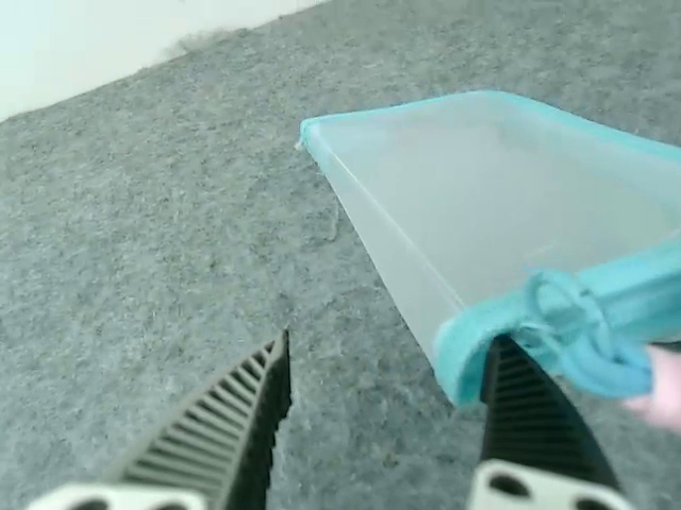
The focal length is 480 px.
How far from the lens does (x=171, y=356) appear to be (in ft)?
0.731

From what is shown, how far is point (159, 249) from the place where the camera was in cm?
25.4

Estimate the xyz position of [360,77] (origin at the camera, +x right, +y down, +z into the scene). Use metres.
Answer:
(0.013, -0.108, 0.287)

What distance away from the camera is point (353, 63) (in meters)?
0.294

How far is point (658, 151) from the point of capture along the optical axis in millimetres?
231

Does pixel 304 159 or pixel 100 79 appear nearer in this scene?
pixel 304 159

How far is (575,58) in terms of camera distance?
0.865ft

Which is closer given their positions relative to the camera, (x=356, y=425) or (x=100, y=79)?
(x=356, y=425)

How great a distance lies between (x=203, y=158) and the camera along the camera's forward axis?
11.00 inches

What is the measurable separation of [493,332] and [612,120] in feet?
0.588

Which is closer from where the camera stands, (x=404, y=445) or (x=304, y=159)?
(x=404, y=445)

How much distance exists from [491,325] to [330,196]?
144 millimetres

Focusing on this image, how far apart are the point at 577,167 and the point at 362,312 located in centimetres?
12.0

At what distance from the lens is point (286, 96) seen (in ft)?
0.957

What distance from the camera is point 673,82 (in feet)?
0.806

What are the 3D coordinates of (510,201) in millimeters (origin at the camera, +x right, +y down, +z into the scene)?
(78, -26, 219)

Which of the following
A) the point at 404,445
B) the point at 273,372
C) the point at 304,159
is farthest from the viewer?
the point at 304,159

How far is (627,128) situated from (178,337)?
242mm

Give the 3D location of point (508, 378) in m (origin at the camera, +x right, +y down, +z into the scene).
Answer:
(0.036, 0.026, 0.103)

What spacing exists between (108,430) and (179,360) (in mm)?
41

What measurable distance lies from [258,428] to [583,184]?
0.188m

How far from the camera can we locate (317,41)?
30.9cm

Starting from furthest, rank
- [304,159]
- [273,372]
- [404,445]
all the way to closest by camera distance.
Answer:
1. [304,159]
2. [404,445]
3. [273,372]
